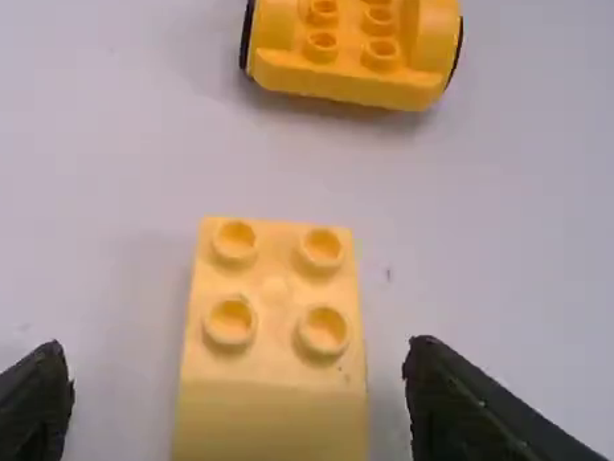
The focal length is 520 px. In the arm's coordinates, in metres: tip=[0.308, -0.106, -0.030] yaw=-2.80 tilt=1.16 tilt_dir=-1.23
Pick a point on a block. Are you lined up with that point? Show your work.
Block: at (277, 286)
Spot straight below the gripper: (238, 367)
Offset right in the image: about 0.007 m
Offset up in the image: about 0.007 m
Image right, in the arm's axes = (cos(yaw), sin(yaw)) = (cos(-2.80), sin(-2.80)) = (-0.942, -0.335)
Image up, in the arm's axes = (-sin(yaw), cos(yaw)) = (0.335, -0.942)
Move = offset right * image right + offset up * image up = 0.007 * (-0.942, -0.335) + 0.007 * (0.335, -0.942) = (-0.004, -0.009) m
Target = tip + move = (0.308, -0.106) + (-0.004, -0.009) = (0.304, -0.115) m
Length of the move = sqrt((-0.004)^2 + (-0.009)^2) = 0.010 m
Lined up (within 0.02 m)? 0.010 < 0.02, so yes
